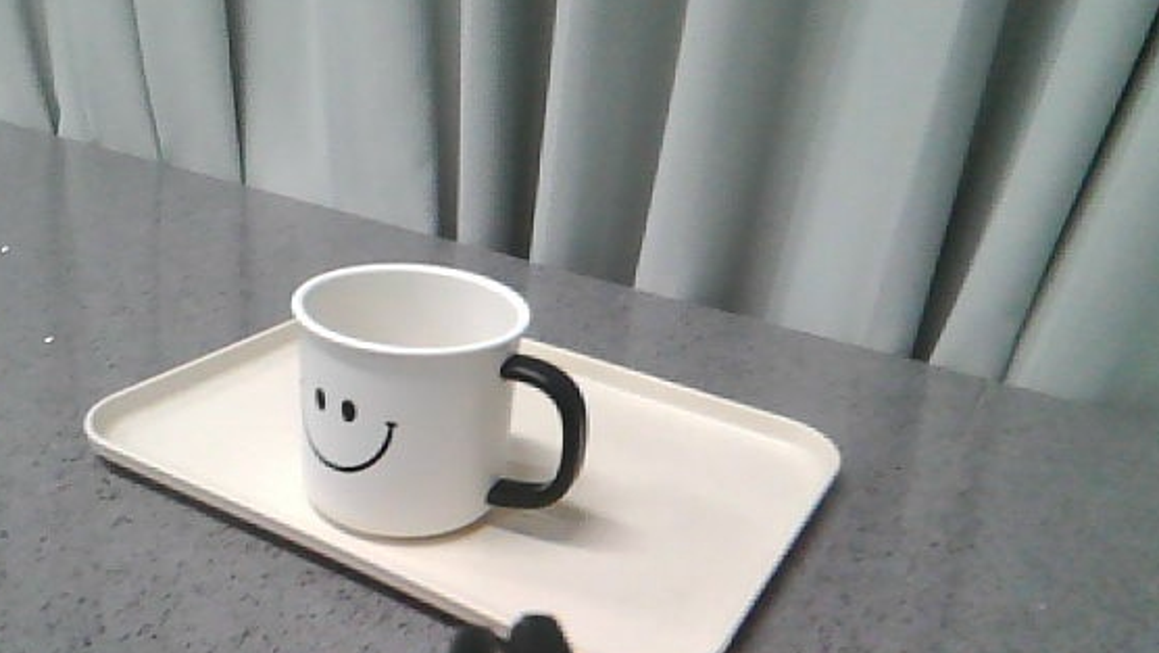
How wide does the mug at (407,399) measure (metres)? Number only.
0.110

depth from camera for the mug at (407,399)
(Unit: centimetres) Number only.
37.5

